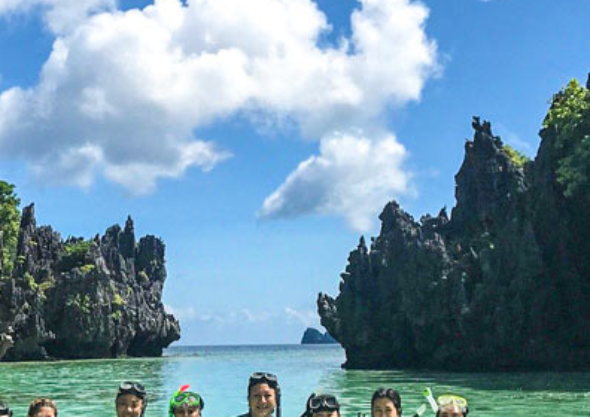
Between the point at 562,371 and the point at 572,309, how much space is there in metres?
4.13

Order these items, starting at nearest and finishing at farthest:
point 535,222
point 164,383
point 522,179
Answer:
point 164,383 → point 535,222 → point 522,179

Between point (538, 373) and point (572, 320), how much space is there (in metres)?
5.11

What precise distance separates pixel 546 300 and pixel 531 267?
220 cm

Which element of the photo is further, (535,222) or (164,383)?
(535,222)

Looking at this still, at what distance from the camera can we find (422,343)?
67473mm

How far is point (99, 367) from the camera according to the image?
69.4 metres

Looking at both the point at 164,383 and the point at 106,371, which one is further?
the point at 106,371

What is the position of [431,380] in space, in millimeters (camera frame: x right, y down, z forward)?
(7221, 9166, 45581)

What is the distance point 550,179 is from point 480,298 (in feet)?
28.9

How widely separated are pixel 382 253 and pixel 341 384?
35.4 m

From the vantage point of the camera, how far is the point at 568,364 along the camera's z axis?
53.3 metres

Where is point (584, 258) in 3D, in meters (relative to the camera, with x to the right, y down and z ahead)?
(17.71, 3.13, 53.97)

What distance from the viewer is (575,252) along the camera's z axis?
54.0m

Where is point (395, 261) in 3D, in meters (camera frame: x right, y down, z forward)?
(8.76, 4.69, 75.70)

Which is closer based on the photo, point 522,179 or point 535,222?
point 535,222

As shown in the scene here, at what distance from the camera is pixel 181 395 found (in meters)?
9.16

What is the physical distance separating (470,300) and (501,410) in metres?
35.9

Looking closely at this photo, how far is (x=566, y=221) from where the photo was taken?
54067 mm

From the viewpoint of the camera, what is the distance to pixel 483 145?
7545 centimetres

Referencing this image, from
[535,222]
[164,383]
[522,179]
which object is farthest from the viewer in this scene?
[522,179]

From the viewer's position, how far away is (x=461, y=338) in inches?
2401

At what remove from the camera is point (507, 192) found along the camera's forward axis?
71807 mm
